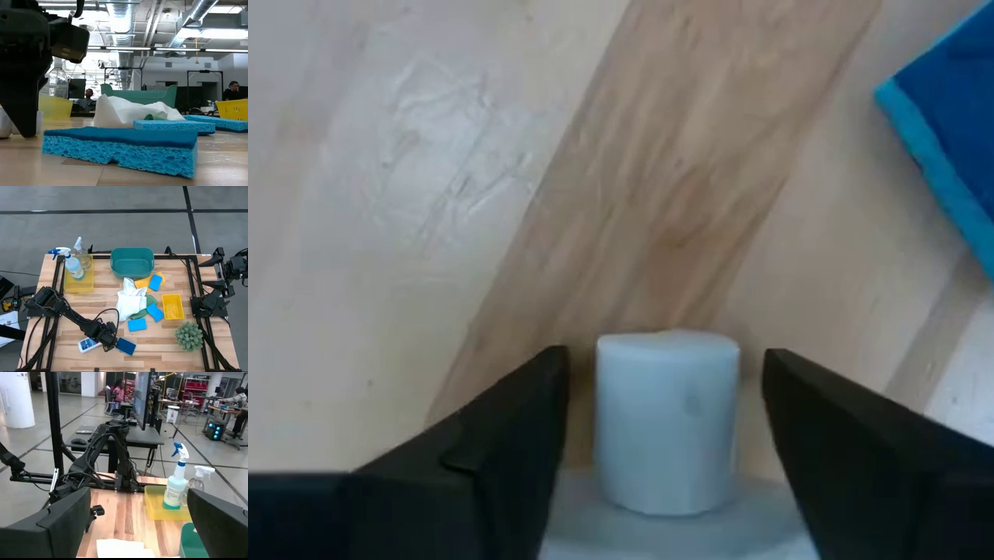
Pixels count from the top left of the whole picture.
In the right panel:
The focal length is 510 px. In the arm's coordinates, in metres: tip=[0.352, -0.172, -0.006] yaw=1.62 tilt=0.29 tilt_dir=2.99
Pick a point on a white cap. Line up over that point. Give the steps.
White cap: at (667, 421)
Going straight down, the gripper lands at: (672, 373)
Offset right in the picture ~ -0.004 m
Offset up in the picture ~ -0.004 m
Picture right, in the arm's axes = (cos(yaw), sin(yaw)) = (cos(1.62), sin(1.62)) = (-0.049, 0.999)
Picture up, in the arm's axes = (-sin(yaw), cos(yaw)) = (-0.999, -0.049)
Move = offset right * picture right + offset up * picture up = -0.004 * (-0.049, 0.999) + (-0.004) * (-0.999, -0.049) = (0.004, -0.004) m
Target = tip + move = (0.352, -0.172) + (0.004, -0.004) = (0.356, -0.176) m
Distance to move = sqrt(0.004**2 + (-0.004)**2) = 0.006 m
Already lined up (within 0.02 m)? 0.006 < 0.02, so yes
